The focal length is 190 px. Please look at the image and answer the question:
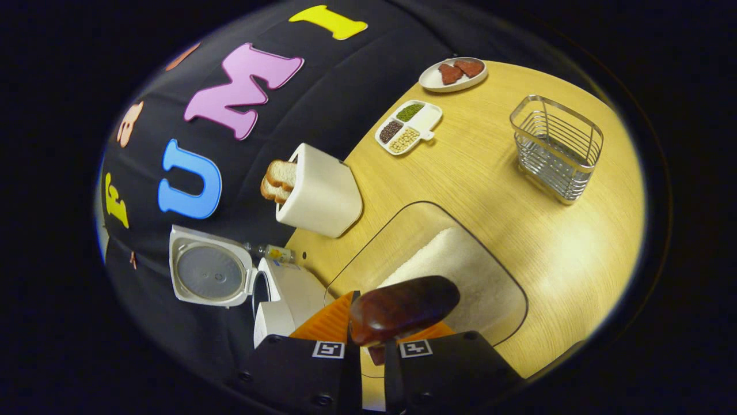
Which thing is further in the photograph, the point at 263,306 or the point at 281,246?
the point at 281,246

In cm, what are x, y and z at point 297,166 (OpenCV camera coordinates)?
(-14.2, -10.2, 33.8)

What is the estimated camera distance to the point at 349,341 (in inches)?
2.78

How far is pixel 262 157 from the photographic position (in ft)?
1.665

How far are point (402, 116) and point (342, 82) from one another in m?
0.271

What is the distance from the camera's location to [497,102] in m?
0.219

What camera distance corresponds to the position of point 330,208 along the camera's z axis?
34.7 cm

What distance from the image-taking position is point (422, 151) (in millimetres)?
331

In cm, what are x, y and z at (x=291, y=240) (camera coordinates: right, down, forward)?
(-30.1, 12.2, 66.6)

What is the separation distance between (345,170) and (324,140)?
0.209 m

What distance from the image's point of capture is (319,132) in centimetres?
53.8

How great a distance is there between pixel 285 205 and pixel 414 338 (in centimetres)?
31.3

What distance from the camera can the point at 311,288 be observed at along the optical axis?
30.8cm

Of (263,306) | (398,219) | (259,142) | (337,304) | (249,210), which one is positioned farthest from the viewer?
(249,210)

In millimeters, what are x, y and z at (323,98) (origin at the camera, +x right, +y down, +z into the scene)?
(-145, -404, 466)

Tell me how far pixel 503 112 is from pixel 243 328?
132.0cm

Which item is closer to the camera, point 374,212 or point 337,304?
point 337,304

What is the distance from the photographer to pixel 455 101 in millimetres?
298

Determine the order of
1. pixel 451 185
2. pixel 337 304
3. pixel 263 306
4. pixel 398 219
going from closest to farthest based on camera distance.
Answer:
pixel 337 304, pixel 263 306, pixel 451 185, pixel 398 219

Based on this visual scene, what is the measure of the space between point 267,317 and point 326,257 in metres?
0.271

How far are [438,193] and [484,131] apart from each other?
0.503 feet

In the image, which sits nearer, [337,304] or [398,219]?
[337,304]

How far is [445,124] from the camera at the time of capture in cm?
30.4
